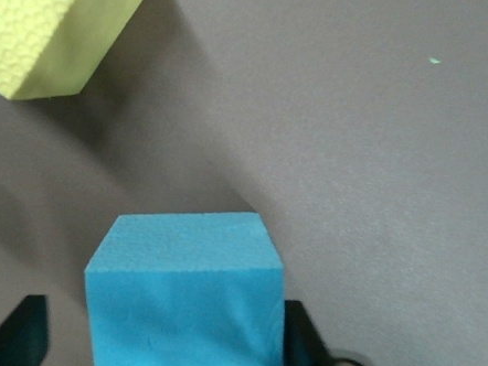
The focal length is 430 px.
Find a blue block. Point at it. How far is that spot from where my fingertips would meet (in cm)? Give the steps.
Where the fingertips would meet: pixel (164, 324), depth ≈ 16.4 cm
Blue block: pixel (186, 287), depth ≈ 11.8 cm
Forward = object depth - fingertip depth = 11.8 - 16.4 = -4.6 cm
Right of the fingertips ≈ 0.9 cm
Down from the fingertips ≈ -2.8 cm
Distance = sqrt(forward^2 + right^2 + down^2) = sqrt((-4.6)^2 + 0.9^2 + (-2.8)^2) = 5.5 cm
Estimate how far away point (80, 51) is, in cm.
13.8
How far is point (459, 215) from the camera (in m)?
0.177
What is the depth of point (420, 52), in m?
0.167
